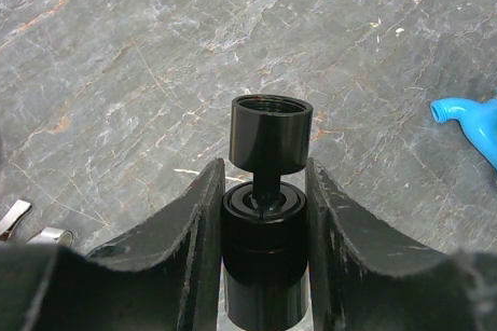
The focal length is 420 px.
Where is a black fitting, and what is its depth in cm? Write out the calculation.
Pixel: (264, 210)
Endpoints: (222, 212), (305, 215)
Span in the image = √((305 - 222)² + (215 - 212)²) = 83 px
Real span ≈ 1.9 cm
Distance from the camera = focal length · real span / span in the image = 420 · 1.9 / 83 = 9.6 cm
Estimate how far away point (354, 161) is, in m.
0.367
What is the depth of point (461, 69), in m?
0.388
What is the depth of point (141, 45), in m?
0.448
